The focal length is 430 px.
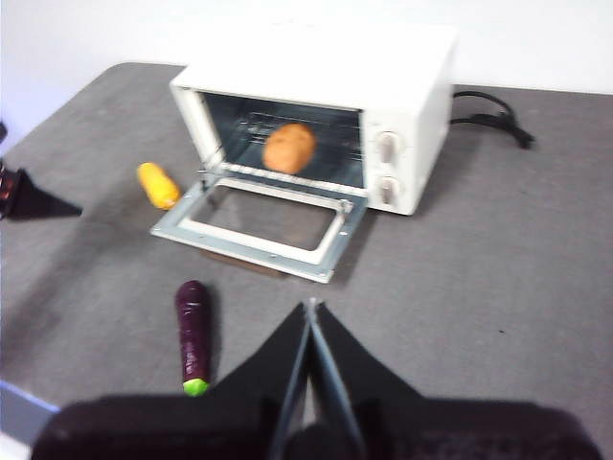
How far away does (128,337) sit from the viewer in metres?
0.586

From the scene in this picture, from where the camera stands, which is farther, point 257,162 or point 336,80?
point 257,162

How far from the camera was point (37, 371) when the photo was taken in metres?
0.571

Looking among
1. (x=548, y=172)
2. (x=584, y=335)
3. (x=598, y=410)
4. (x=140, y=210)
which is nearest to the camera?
(x=598, y=410)

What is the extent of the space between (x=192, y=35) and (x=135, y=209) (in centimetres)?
48.1

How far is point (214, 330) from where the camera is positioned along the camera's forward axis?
0.578m

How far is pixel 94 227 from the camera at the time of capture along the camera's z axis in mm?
735

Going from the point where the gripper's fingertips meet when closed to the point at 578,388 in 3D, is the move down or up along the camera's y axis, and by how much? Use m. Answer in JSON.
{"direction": "down", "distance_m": 0.147}

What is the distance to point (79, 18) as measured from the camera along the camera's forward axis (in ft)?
3.520

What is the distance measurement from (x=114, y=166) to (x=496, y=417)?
0.895m

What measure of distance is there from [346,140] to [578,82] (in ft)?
1.503

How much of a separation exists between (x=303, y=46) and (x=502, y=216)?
381mm

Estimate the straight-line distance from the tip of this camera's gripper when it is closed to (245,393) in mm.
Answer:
57

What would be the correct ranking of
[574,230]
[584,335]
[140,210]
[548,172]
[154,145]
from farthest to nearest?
[154,145] → [140,210] → [548,172] → [574,230] → [584,335]

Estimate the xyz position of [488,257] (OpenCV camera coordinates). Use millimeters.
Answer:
(238, 39, 592)

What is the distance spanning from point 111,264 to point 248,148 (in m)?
0.299

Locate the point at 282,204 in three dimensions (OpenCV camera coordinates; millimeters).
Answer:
(-53, -40, 713)

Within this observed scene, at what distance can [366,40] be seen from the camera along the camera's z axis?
0.612m

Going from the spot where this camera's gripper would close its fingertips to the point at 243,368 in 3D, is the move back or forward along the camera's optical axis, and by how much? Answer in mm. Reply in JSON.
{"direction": "back", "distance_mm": 44}

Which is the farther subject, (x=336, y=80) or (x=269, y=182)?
(x=269, y=182)

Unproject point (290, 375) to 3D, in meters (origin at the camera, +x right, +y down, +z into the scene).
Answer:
(-0.005, 0.029, 0.086)

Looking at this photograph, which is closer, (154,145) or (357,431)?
(357,431)

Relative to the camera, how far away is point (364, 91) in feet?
1.740

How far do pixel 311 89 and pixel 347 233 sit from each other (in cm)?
19.7

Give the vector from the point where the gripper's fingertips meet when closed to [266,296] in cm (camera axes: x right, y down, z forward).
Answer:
(-6.6, 6.9, 46.9)

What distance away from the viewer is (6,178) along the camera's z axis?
0.540m

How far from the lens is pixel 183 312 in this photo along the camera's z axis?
1.823 ft
